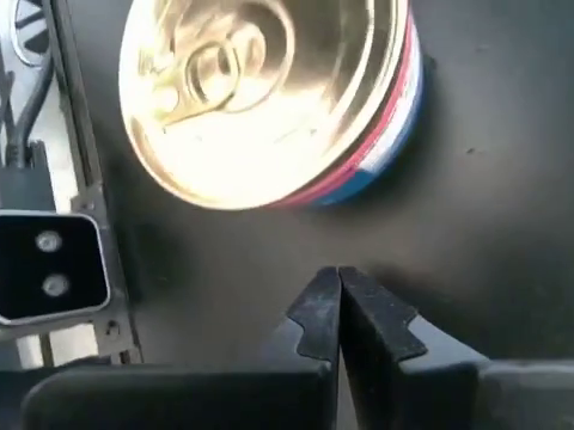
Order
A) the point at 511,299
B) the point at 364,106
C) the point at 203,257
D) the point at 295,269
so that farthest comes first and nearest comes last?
1. the point at 203,257
2. the point at 295,269
3. the point at 511,299
4. the point at 364,106

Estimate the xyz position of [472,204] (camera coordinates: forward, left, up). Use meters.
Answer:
(0.113, -0.056, 0.003)

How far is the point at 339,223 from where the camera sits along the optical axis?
0.13 meters

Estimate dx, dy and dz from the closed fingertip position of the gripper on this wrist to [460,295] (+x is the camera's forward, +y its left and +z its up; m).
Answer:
(0.005, -0.036, -0.006)

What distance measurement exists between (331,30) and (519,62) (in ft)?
0.20

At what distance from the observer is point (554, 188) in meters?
0.10

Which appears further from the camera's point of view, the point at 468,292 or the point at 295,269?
the point at 295,269

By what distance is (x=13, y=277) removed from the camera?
0.481 ft

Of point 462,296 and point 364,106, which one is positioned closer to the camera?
point 364,106

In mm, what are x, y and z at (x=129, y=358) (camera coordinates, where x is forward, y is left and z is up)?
(178, 71, -65)

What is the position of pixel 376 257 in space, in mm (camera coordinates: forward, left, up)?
(126, -30, -14)

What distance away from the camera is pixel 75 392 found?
0.04m

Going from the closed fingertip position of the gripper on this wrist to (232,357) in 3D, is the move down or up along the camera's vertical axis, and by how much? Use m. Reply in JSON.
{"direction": "down", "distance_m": 0.037}

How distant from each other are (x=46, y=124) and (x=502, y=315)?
229 millimetres

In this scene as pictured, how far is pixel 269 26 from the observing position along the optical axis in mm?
95

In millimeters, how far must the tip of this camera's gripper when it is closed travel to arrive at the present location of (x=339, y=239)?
27

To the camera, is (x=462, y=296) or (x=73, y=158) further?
(x=73, y=158)

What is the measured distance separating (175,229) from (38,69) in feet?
0.43

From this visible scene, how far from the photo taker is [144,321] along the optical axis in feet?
0.58

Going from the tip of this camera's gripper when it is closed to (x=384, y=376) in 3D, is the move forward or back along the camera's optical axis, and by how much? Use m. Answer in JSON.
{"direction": "back", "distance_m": 0.044}

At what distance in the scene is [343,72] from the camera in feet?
0.29

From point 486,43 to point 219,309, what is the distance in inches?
5.21

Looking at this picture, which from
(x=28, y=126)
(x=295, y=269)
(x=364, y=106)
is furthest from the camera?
(x=28, y=126)

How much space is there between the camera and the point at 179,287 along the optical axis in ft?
0.55

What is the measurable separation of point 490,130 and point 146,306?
15.4cm

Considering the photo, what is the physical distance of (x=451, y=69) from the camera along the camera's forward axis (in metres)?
0.12

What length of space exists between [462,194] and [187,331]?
0.12 metres
